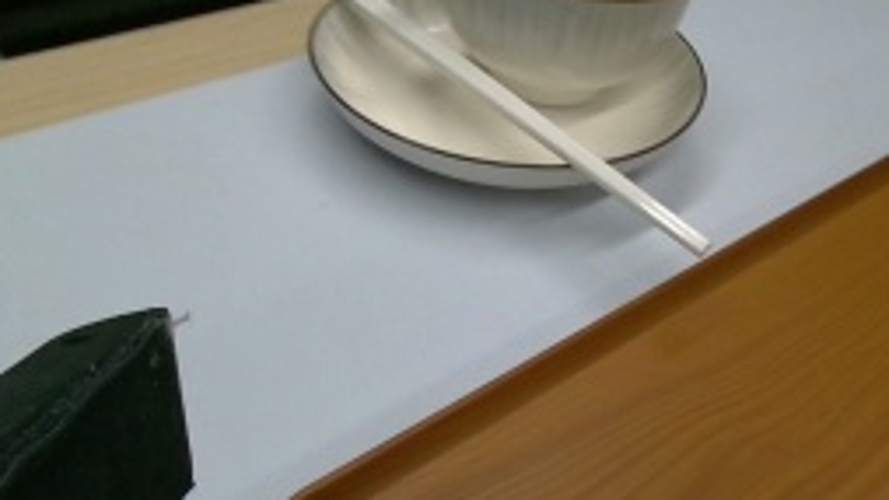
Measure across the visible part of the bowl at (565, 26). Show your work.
Actual size ≈ 10.0 cm
Opposite edges: (446, 8), (684, 8)
Size in pixels = 684 − 446 = 238 px
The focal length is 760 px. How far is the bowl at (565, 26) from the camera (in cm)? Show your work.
Distance = focal length × actual size / size in pixels = 760 × 10.0 / 238 = 31.9 cm
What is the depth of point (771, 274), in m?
0.30
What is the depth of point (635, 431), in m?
0.24
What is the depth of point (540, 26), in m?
0.30
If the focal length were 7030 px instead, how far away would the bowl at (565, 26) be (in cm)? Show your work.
Distance = focal length × actual size / size in pixels = 7030 × 10.0 / 238 = 295.4 cm
